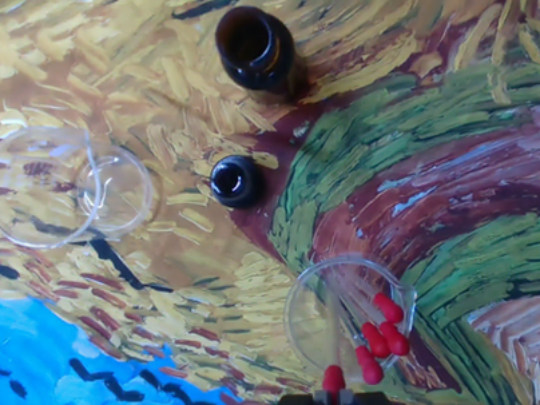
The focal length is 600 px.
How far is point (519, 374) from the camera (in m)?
0.50
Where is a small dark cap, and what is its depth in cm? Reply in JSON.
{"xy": [235, 181], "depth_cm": 49.5}
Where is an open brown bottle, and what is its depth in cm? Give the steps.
Location: (254, 48)
Edges: (215, 41), (295, 56)
Apparent span = √((295 − 215)² + (56 − 41)²) = 81 px
Physical span ≈ 5.8 cm
Depth = focal length × physical span ÷ apparent span = 600 × 5.8 ÷ 81 = 43.0 cm
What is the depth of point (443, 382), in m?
0.51
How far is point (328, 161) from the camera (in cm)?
50.7
